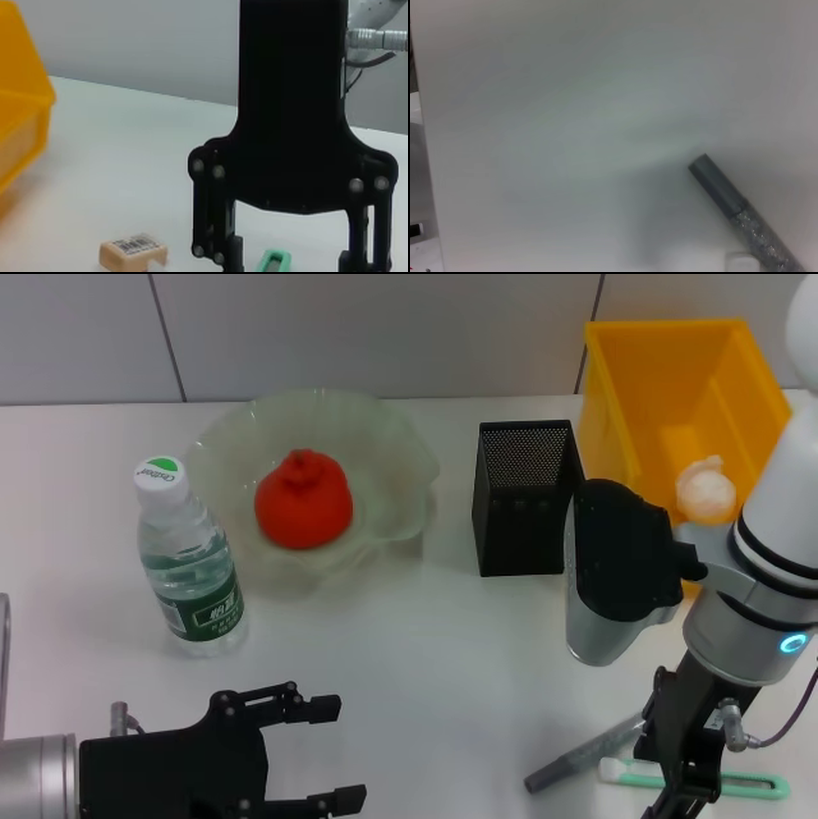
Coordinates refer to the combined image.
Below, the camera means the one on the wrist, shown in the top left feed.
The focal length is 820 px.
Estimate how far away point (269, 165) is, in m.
0.319
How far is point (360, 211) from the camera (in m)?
0.317
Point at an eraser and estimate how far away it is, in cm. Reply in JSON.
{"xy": [134, 257], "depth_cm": 44.6}
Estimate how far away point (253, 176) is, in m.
0.322
